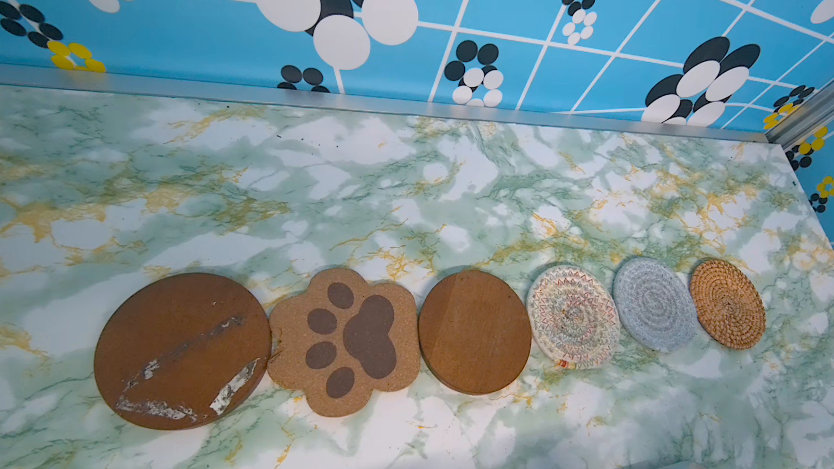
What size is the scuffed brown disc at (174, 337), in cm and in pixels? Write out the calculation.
Actual size ≈ 11.2 cm
Endpoints: (145, 287), (219, 416)
Apparent size = √((219 − 145)² + (416 − 287)²) = 149 px
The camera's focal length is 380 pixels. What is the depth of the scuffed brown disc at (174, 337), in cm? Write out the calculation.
Distance = focal length × actual size ÷ apparent size = 380 × 11.2 ÷ 149 = 28.6 cm
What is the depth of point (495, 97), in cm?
48.8
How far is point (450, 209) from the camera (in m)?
0.401
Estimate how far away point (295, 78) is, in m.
0.411
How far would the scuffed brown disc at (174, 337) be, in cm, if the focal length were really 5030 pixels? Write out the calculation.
Distance = focal length × actual size ÷ apparent size = 5030 × 11.2 ÷ 149 = 378.1 cm
